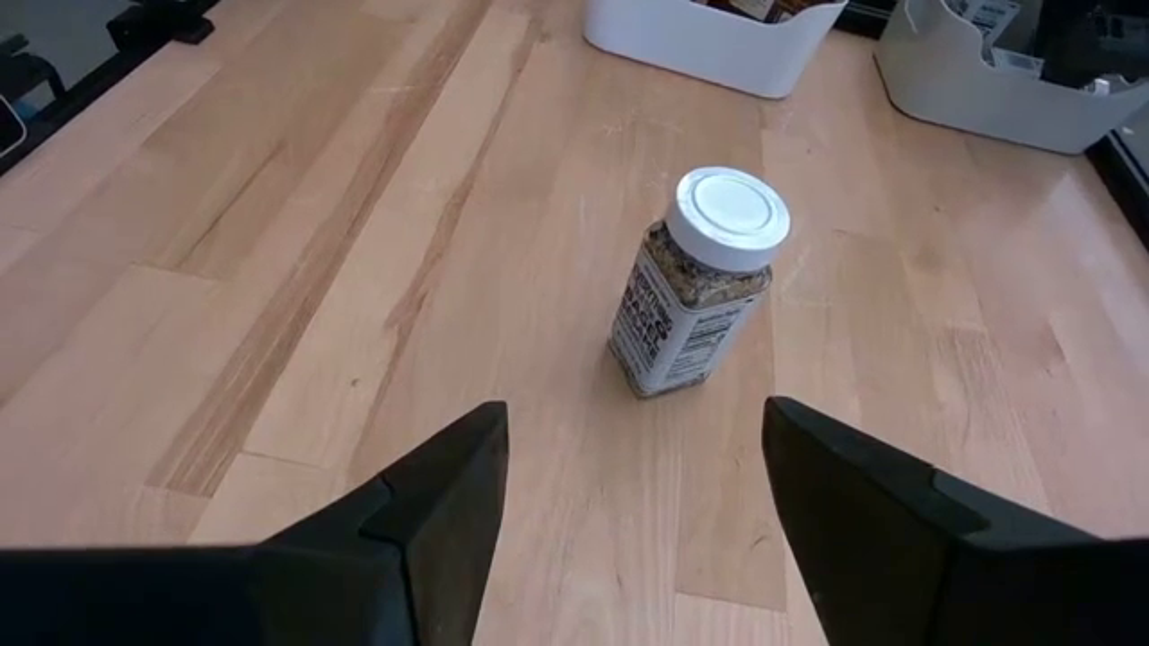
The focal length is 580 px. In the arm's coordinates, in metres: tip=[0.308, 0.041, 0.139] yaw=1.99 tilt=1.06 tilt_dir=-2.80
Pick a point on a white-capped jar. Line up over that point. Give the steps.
White-capped jar: pixel (701, 275)
Spot straight below the gripper: (551, 616)
Offset right in the image ≈ 0.045 m
Offset up in the image ≈ 0.099 m
Image right, in the arm's axes = (cos(yaw), sin(yaw)) = (cos(1.99), sin(1.99)) = (-0.407, 0.913)
Image up, in the arm's axes = (-sin(yaw), cos(yaw)) = (-0.913, -0.407)
Move = offset right × image right + offset up × image up = 0.045 × (-0.407, 0.913) + 0.099 × (-0.913, -0.407) = (-0.109, 0.001) m
Target = tip + move = (0.308, 0.041) + (-0.109, 0.001) = (0.199, 0.042) m
Length of the move = √((-0.109)² + 0.001²) = 0.109 m
Already lined up (within 0.02 m)? 0.109 ≥ 0.02, so no
